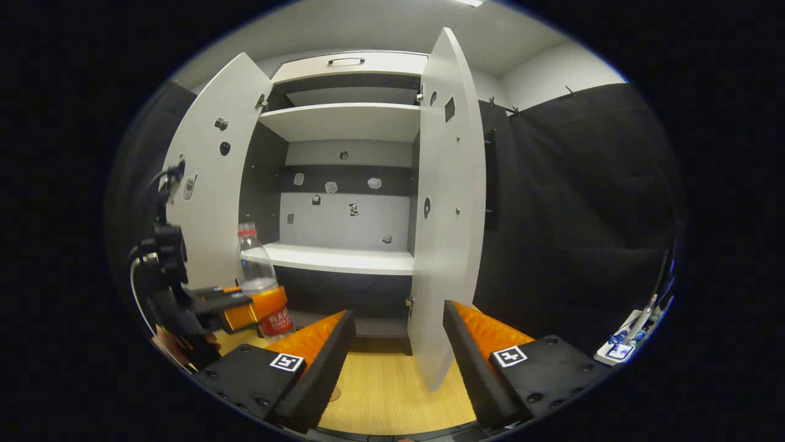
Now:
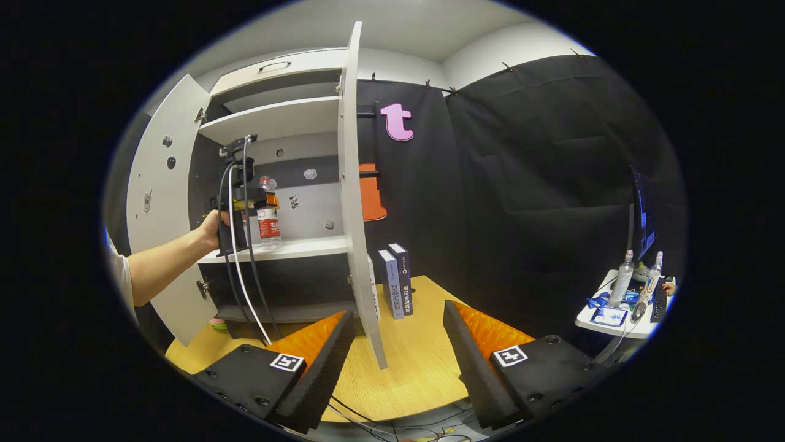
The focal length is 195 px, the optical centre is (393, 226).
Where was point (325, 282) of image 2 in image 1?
[366, 294]
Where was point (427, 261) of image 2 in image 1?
hidden
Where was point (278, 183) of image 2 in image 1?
[339, 188]
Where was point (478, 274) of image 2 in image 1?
[516, 303]
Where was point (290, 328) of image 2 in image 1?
hidden
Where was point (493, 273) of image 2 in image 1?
[532, 304]
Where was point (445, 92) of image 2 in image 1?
[509, 112]
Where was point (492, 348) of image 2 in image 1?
on the gripper
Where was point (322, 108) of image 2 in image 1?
[397, 116]
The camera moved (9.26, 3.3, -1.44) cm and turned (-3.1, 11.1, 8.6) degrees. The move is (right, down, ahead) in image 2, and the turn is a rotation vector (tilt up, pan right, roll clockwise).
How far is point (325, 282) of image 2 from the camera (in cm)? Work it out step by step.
Same point in image 1: (366, 294)
Lens distortion: too large to triangulate
Depth by eye ≈ 80.0 cm
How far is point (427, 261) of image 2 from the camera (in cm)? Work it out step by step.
Same point in image 1: hidden, so can't triangulate
Depth by eye ≈ 110.1 cm
